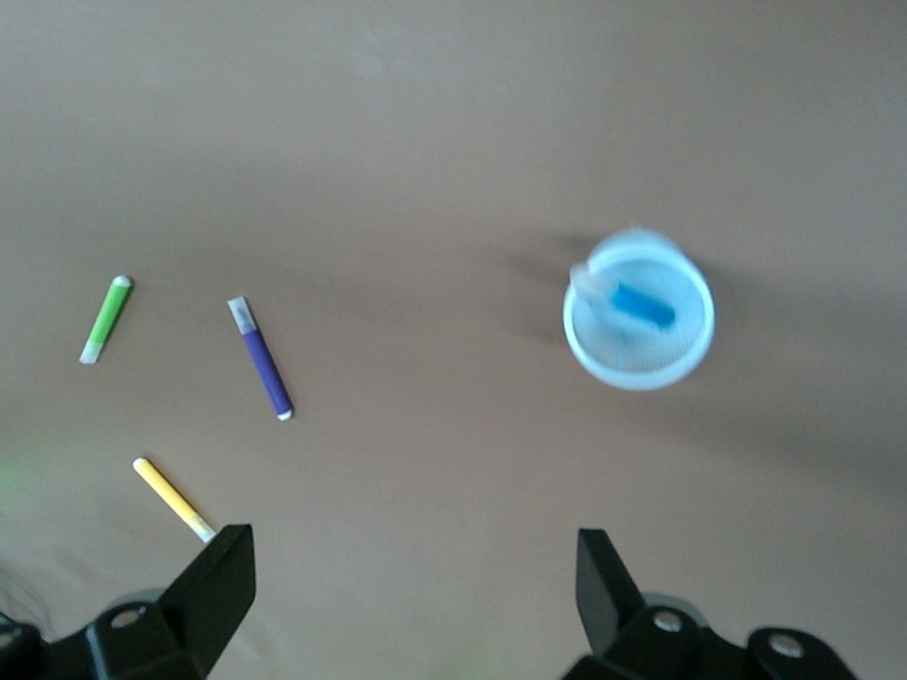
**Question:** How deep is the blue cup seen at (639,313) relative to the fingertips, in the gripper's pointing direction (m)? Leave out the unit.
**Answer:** 0.215

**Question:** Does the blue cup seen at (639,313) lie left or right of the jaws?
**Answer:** right

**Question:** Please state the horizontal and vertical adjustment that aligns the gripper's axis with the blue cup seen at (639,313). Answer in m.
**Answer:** right: 0.137 and up: 0.054

